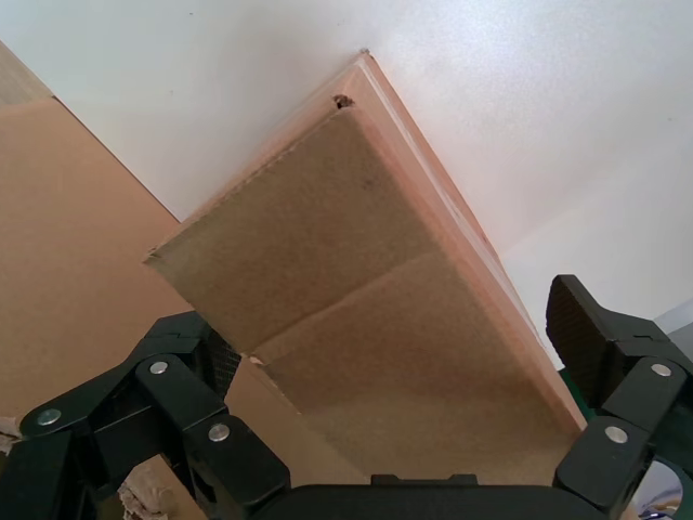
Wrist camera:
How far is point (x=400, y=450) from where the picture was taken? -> 12.7 cm.
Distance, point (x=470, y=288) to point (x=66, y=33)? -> 31.8 cm.
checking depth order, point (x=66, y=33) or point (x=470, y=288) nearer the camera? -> Point (x=470, y=288).
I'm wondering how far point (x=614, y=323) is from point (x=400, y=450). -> 6.8 cm.
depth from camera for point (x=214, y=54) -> 30.6 cm.
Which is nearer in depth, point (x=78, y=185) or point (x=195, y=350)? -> Point (x=195, y=350).
